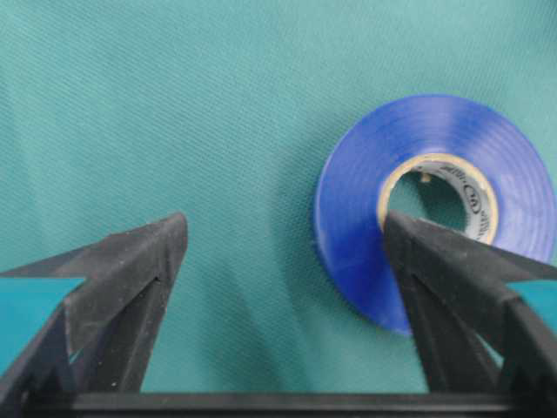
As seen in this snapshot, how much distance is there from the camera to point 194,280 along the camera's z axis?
0.589ft

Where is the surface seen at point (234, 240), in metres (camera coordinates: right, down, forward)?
(-0.012, 0.012, 0.182)

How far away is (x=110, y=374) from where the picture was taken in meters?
0.126

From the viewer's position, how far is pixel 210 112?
0.188 meters

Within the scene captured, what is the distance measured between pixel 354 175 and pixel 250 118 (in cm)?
4.2

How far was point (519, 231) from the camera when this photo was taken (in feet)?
0.563

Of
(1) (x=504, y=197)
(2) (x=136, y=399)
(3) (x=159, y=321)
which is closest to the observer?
(2) (x=136, y=399)

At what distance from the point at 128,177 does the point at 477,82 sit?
0.410ft

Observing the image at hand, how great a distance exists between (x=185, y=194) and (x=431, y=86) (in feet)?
0.304

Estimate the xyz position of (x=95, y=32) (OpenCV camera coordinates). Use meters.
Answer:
(-0.060, -0.059, 0.190)

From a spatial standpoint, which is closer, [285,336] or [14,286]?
[14,286]

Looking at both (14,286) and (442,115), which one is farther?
(442,115)

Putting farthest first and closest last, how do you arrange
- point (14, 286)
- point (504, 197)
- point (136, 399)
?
point (504, 197)
point (14, 286)
point (136, 399)

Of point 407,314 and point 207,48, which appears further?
point 207,48

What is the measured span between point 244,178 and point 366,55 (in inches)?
2.41

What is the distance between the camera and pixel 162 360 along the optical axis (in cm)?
17.6

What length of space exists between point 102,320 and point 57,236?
8.0cm

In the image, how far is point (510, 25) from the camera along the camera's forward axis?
19.8cm

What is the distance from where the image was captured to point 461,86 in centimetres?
19.4

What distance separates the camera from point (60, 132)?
0.184 m

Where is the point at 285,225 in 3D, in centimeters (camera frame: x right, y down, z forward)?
(0.5, 0.7, 18.4)

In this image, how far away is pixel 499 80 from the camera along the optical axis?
7.68 inches
